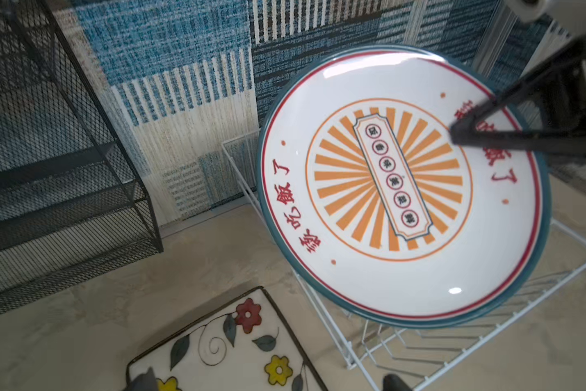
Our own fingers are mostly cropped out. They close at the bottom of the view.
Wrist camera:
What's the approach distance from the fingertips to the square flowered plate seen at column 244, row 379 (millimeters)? 172 millimeters
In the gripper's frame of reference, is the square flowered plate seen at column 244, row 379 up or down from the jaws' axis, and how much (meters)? 0.224 meters down
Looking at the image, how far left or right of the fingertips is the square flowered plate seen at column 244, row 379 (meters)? 0.034 meters to the left
